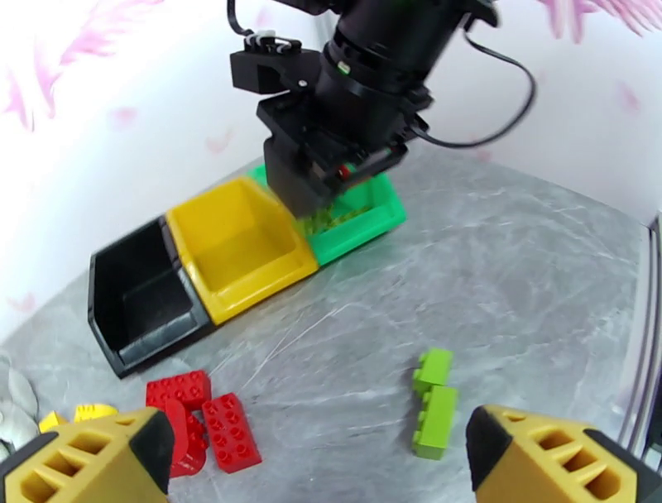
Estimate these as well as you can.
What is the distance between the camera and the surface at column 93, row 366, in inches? 13.3
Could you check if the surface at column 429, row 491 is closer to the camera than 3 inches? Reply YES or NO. NO
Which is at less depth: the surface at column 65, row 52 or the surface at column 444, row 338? surface at column 444, row 338
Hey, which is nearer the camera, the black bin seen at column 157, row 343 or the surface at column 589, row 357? surface at column 589, row 357
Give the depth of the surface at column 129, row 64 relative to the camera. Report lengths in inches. 17.4
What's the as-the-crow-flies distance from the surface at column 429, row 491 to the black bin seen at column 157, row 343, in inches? 10.8
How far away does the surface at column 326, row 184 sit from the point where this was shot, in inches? 8.0
